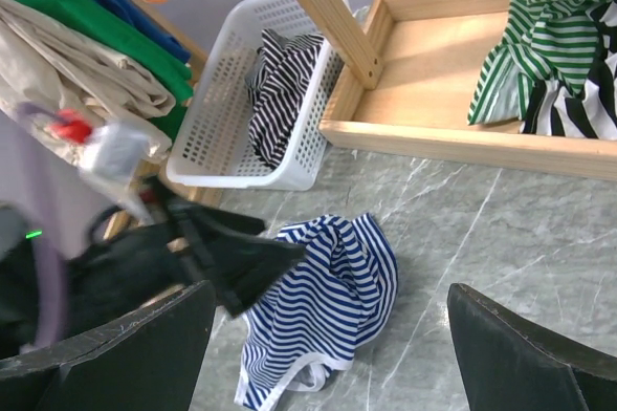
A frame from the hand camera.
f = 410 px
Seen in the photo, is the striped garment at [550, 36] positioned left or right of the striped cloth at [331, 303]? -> right
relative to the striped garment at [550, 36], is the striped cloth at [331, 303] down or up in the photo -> down
